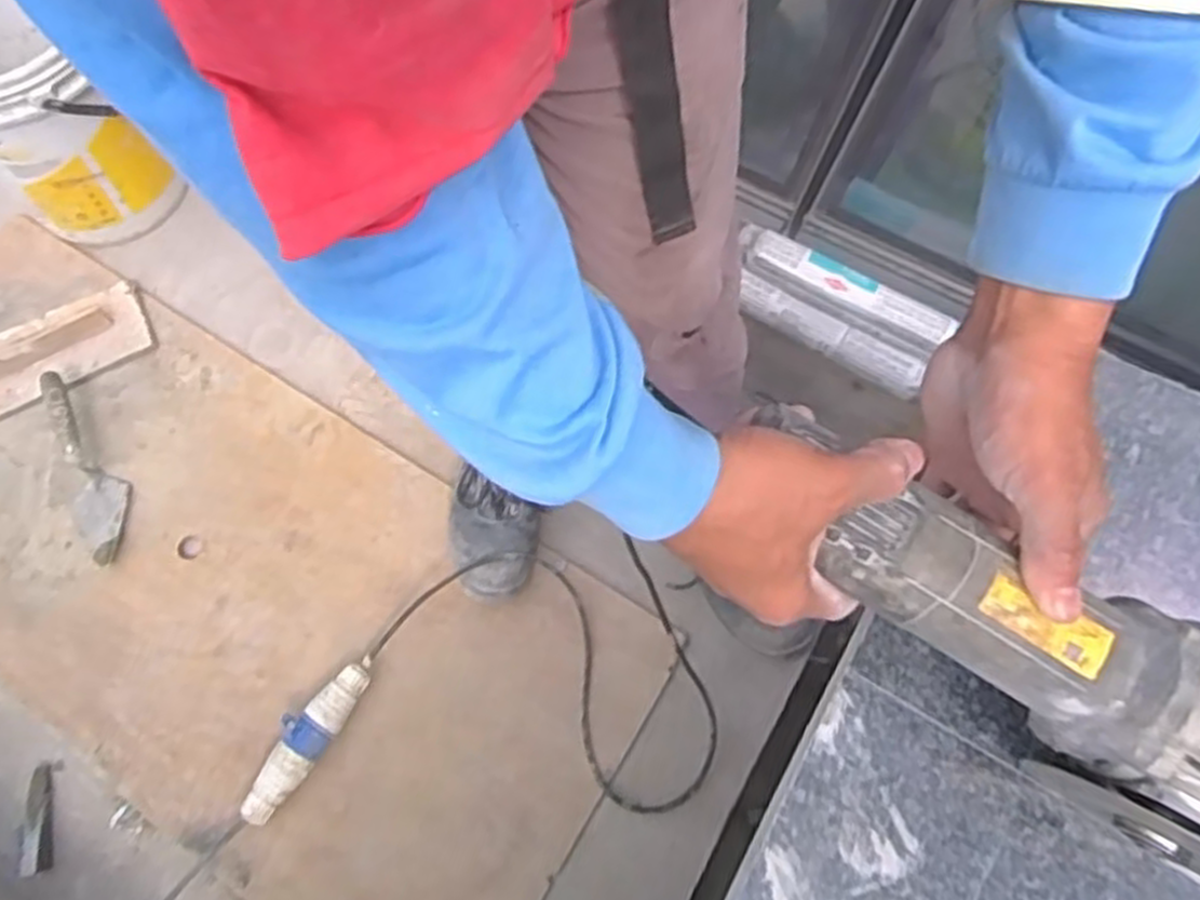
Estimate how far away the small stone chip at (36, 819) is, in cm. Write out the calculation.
Edges: (40, 763), (35, 875)
Actual size ≈ 13.4 cm
Apparent size = √((40 - 35)² + (875 - 763)²) = 112 px
Focal length ≈ 850 px
Distance from the camera = focal length · actual size / apparent size = 850 · 13.4 / 112 = 101.7 cm
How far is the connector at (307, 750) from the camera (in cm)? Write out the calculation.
Edges: (364, 656), (242, 819)
Actual size ≈ 24.4 cm
Apparent size = √((364 - 242)² + (819 - 656)²) = 204 px
Distance from the camera = focal length · actual size / apparent size = 850 · 24.4 / 204 = 101.7 cm
